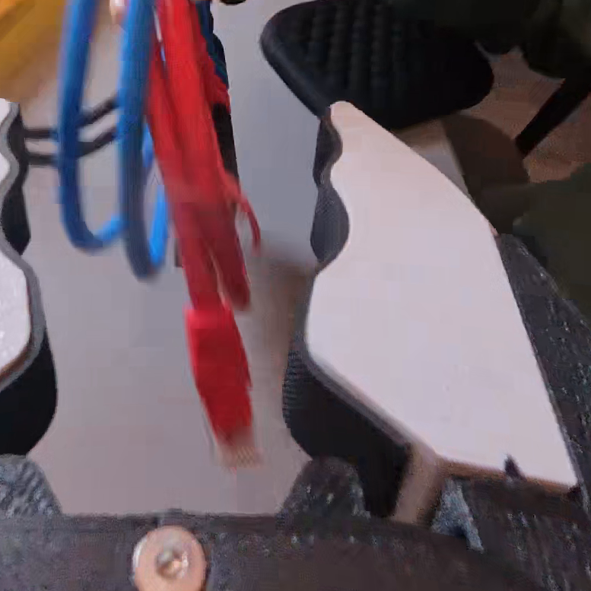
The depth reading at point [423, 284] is 9 centimetres.
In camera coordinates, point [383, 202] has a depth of 10 centimetres.
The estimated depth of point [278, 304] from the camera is 33 centimetres.
